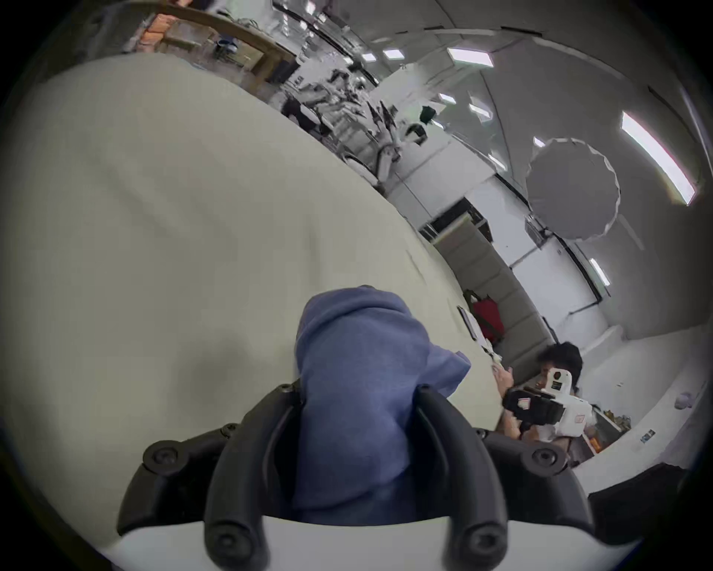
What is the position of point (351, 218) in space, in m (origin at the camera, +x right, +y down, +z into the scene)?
(-0.011, -0.148, 0.444)

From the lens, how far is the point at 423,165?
3198 millimetres

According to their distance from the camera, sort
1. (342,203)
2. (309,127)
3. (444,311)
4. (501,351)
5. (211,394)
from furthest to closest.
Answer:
(309,127), (501,351), (444,311), (342,203), (211,394)

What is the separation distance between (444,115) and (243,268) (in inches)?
166.47

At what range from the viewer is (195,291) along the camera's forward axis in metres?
0.114

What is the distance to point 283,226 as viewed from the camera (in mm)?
231

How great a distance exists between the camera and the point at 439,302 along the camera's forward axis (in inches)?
27.14

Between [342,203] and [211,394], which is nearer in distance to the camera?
[211,394]

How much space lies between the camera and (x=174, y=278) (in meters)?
0.104

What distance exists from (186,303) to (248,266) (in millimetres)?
65

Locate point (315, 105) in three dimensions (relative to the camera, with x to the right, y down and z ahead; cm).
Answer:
(-67.8, -293.3, 256.5)

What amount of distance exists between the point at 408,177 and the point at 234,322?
3914mm

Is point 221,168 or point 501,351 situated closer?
point 221,168

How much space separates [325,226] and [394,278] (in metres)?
0.196

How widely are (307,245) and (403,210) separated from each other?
11.127 ft

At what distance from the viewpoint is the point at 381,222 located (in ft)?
2.145

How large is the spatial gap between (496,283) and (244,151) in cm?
139.9

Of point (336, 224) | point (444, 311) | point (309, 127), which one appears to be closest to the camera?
point (336, 224)

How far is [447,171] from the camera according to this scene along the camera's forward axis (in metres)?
2.912

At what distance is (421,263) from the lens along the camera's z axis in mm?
818

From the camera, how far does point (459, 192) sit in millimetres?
2739

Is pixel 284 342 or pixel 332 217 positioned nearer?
pixel 284 342

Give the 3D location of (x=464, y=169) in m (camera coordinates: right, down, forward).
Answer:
(1.697, -1.837, 2.724)
